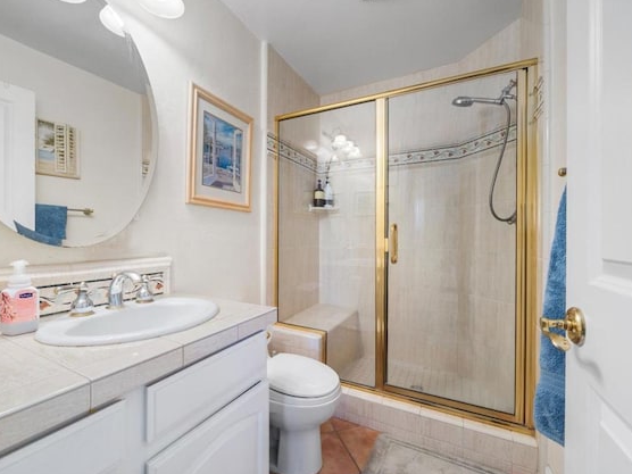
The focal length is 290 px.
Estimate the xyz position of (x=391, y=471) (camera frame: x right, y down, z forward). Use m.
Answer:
(0.34, 1.07, 1.36)

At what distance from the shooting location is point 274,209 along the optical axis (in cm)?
203

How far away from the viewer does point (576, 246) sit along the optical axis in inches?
22.3

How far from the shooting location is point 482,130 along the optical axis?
1.86 meters

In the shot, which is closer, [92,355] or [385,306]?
[92,355]

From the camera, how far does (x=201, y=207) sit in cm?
143

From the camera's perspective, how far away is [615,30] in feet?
1.49

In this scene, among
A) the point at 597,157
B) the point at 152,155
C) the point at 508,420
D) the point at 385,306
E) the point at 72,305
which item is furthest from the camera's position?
the point at 385,306

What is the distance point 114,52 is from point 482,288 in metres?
2.17

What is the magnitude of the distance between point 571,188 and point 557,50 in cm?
96

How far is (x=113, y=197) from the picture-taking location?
40.7 inches

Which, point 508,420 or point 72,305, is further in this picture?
point 508,420

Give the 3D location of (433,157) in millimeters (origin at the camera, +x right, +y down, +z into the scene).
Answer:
(795, -541, 2032)

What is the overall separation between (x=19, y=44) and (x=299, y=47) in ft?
5.16

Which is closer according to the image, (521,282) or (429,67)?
(521,282)

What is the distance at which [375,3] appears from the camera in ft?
5.35

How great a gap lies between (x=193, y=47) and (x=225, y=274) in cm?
115

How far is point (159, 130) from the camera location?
1.21 m

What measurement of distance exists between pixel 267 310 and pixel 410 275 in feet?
4.42

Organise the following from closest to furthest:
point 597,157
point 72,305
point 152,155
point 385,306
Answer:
point 597,157 < point 72,305 < point 152,155 < point 385,306

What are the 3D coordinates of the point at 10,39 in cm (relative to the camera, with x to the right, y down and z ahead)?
(-88, -57, 80)

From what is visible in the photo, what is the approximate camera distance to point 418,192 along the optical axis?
80.3 inches

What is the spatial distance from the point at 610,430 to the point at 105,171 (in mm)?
1422
